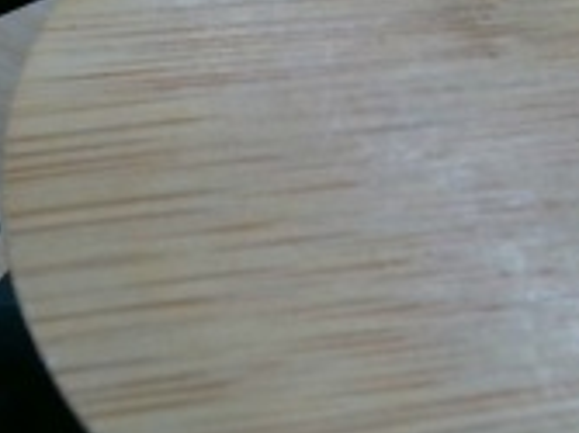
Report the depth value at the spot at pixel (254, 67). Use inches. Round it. 3 inches
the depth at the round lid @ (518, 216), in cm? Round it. 6 centimeters
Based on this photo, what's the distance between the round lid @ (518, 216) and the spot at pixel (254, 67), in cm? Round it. 3 centimeters
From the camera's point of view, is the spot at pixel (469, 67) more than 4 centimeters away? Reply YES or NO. YES
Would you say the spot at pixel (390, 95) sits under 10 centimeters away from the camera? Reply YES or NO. YES
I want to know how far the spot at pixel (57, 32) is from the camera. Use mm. 75 millimeters
